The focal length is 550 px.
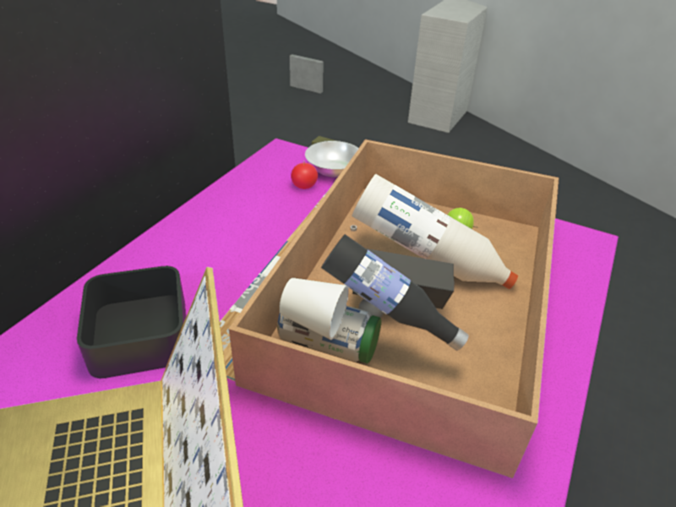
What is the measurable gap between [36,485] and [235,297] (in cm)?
39.8

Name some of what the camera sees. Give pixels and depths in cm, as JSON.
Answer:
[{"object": "bottle", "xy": [389, 291], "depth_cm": 75.7}, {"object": "bowl", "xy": [330, 156], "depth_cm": 133.2}, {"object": "cup", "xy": [315, 305], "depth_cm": 73.9}]

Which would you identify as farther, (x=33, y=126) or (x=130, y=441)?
(x=33, y=126)

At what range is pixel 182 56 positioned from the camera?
1234 millimetres

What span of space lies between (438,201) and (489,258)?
0.275 metres

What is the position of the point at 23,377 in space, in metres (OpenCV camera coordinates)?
(-0.461, 0.181, 0.800)

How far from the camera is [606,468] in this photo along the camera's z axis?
172.2 centimetres

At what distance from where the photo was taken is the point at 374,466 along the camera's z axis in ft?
2.327

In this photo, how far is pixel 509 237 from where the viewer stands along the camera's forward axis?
1111 millimetres

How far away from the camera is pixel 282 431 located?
0.745 meters

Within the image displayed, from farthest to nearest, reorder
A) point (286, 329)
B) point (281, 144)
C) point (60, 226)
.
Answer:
point (281, 144), point (60, 226), point (286, 329)

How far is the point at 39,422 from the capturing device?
2.388 ft

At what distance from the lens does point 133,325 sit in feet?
2.899

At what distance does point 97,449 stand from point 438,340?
51.7cm

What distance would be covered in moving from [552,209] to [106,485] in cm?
82.4

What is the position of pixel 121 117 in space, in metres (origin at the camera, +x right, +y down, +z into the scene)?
(-0.450, -0.282, 1.133)

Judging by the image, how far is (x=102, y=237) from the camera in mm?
1194

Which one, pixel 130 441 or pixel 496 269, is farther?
pixel 496 269
